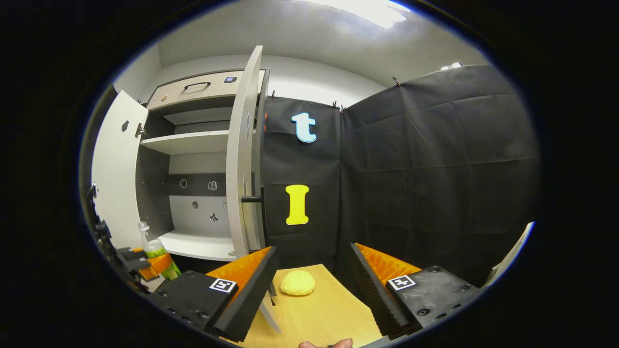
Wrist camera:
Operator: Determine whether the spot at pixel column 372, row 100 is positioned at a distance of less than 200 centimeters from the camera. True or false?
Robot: true
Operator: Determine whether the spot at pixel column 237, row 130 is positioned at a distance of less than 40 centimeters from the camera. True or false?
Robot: true
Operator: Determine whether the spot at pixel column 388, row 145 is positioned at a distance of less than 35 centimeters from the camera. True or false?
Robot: false
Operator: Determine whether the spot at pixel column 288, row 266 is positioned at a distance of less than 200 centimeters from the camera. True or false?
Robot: true
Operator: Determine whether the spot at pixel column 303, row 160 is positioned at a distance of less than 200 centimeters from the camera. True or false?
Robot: true
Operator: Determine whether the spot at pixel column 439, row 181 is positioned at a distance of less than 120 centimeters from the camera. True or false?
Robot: true
